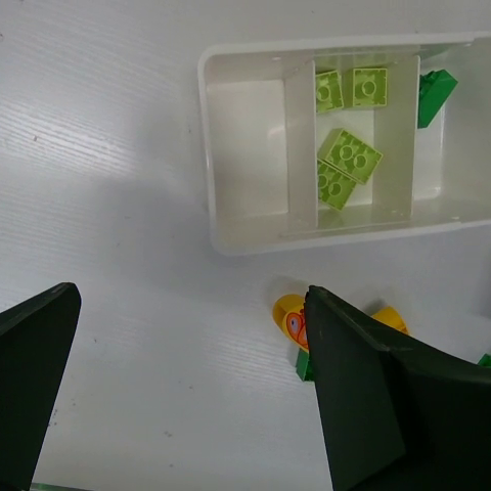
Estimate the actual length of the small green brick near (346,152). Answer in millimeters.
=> 52
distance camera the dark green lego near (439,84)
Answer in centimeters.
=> 34.8
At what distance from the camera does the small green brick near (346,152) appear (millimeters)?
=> 362
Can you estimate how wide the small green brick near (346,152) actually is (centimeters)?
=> 3.3
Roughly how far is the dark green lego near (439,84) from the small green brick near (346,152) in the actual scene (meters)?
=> 0.097
